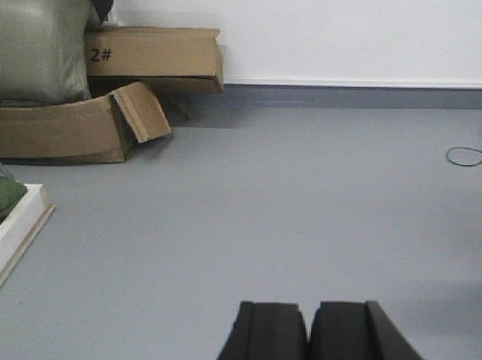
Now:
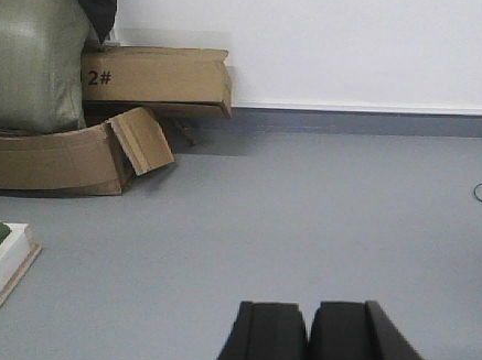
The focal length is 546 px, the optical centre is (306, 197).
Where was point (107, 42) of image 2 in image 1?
[106, 23]
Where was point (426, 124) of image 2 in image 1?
[404, 98]
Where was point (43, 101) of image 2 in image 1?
[52, 74]
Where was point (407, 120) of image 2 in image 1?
[386, 94]
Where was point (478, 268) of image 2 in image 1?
[449, 217]
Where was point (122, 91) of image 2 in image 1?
[122, 67]
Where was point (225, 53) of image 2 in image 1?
[216, 31]
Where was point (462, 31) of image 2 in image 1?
[435, 9]
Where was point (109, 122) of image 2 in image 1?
[112, 94]
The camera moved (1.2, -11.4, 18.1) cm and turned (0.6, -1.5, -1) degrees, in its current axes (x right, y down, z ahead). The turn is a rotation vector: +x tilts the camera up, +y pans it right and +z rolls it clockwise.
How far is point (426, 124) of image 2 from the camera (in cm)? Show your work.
Match in image 1: (404, 98)
Lens distortion: small
Without the rotation = (404, 98) rotated by (-0.6, 1.5, 1) degrees = (420, 105)
Shift in y = 105 - 124 = -19 px
Pixels from centre = 105 - 197 = -92 px
Depth = (focal length * move down - pixels from centre * move ahead) / shift = (546 * (-11.4) - (-92) * 18.1) / (-19) = (-6224.4 - (-1665.2)) / (-19) = -4559.2 / (-19) = 240.0 cm
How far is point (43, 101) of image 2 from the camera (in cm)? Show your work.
Match in image 1: (52, 74)
Lens distortion: small
Without the rotation = (52, 74) rotated by (-0.6, 1.5, 1) degrees = (72, 77)
Shift in x = 72 - 43 = 29 px
Pixels from centre = 72 - 306 = -234 px
Depth = (focal length * move right - pixels from centre * move ahead) / shift = (546 * 1.2 - (-234) * 18.1) / 29 = (655.2 - (-4235.4)) / 29 = 4890.6 / 29 = 168.6 cm
